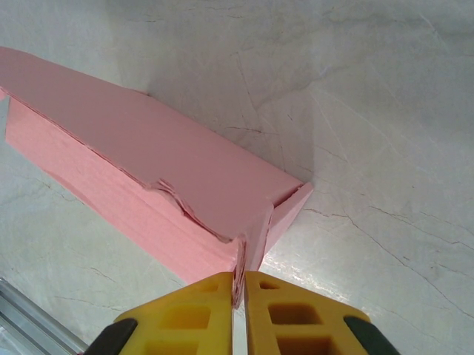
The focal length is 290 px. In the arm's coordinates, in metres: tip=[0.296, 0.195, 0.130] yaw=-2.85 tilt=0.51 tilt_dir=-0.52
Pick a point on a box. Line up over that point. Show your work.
Box: pixel (148, 185)
Going straight down, the gripper lands at: (297, 213)
Offset right in the picture ≈ -0.029 m
Offset up in the picture ≈ 0.033 m
Picture right, in the arm's axes = (cos(yaw), sin(yaw)) = (cos(-2.85), sin(-2.85)) = (-0.958, -0.287)
Picture up, in the arm's axes = (-sin(yaw), cos(yaw)) = (0.287, -0.958)
Move = offset right * picture right + offset up * picture up = -0.029 * (-0.958, -0.287) + 0.033 * (0.287, -0.958) = (0.037, -0.023) m
Target = tip + move = (0.296, 0.195) + (0.037, -0.023) = (0.333, 0.172) m
Length of the move = sqrt(0.037^2 + (-0.023)^2) = 0.044 m
Lined up before moving (within 0.02 m)? 0.044 >= 0.02, so no
